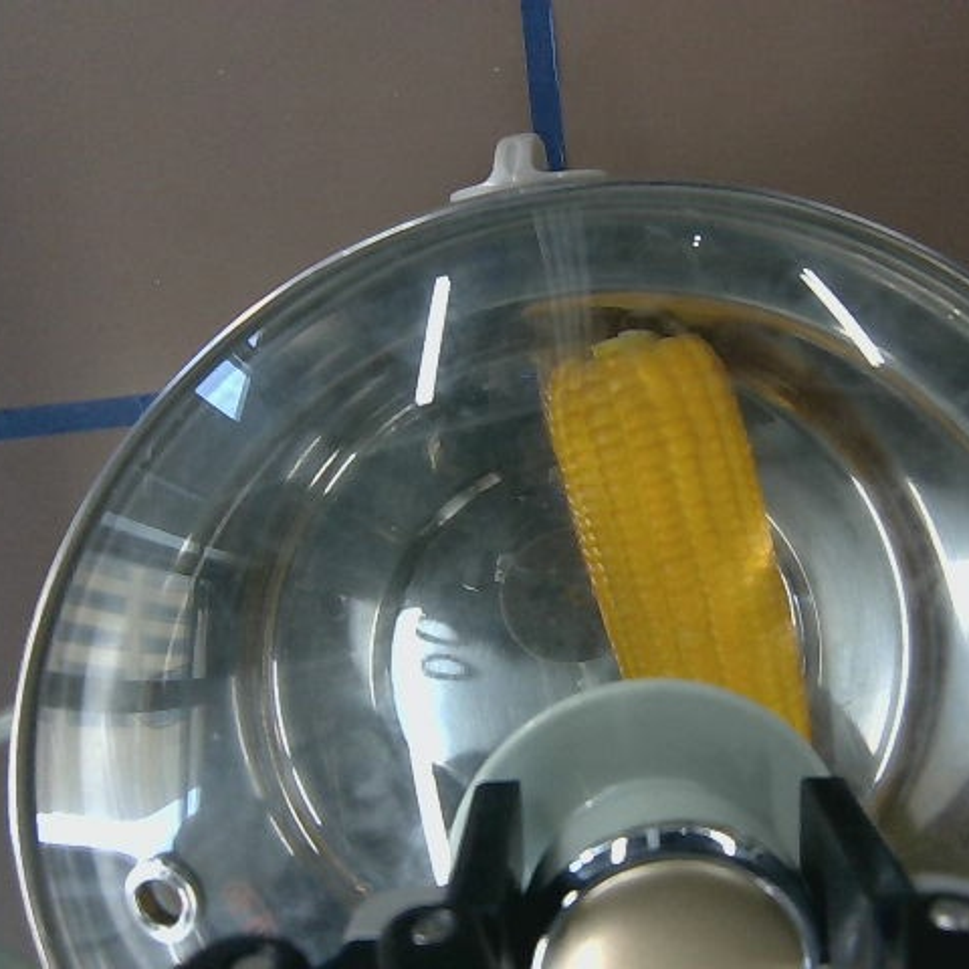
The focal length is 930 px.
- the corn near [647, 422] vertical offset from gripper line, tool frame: up by 68 mm
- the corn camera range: 220 mm
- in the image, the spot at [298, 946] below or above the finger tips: below
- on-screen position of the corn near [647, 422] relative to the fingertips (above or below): above
